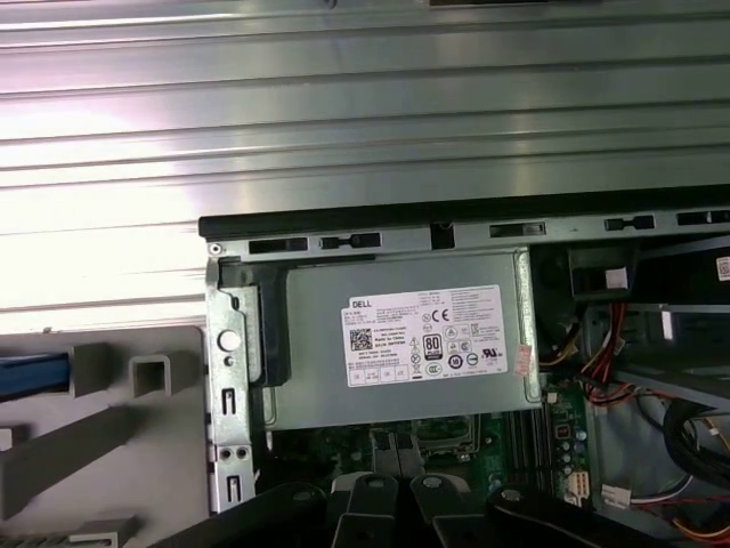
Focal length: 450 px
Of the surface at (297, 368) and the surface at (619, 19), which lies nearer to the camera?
The surface at (297, 368), I think.
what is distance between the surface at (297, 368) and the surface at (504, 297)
My estimate is 105 millimeters.
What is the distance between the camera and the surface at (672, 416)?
I'd estimate 314 millimeters.
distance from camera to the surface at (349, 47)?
Around 383 millimeters.
